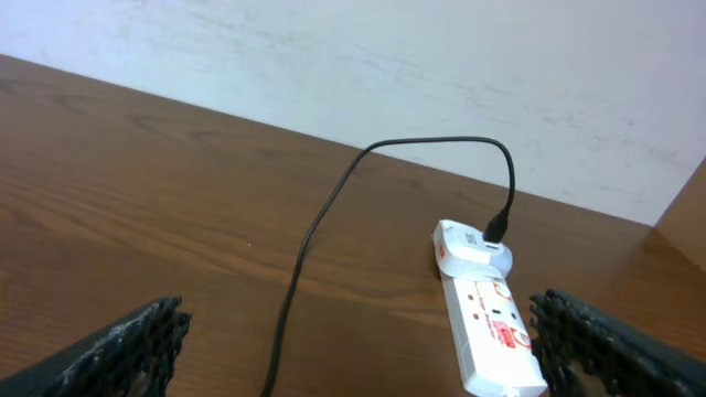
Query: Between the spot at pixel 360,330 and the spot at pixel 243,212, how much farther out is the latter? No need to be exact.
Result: 0.10 m
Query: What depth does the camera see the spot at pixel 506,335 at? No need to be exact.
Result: 0.29 m
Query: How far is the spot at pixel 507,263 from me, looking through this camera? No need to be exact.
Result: 0.34 m
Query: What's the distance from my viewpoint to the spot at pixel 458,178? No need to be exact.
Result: 0.60 m
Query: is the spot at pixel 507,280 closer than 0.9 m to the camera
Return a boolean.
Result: True
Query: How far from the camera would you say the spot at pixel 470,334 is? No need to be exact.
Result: 0.29 m
